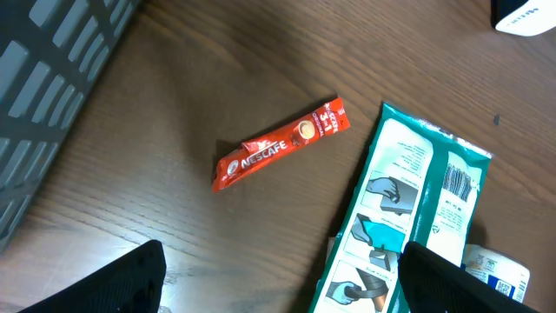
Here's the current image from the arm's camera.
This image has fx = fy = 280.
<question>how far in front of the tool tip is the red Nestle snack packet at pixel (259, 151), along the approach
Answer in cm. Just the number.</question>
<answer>16.7</answer>
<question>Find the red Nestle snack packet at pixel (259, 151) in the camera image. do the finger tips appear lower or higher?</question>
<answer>lower</answer>
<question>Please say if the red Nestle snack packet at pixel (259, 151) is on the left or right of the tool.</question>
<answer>left</answer>
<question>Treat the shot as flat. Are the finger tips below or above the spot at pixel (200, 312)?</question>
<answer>above</answer>
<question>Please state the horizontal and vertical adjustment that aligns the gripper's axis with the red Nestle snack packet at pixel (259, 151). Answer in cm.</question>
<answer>1.9 left, 3.9 down</answer>
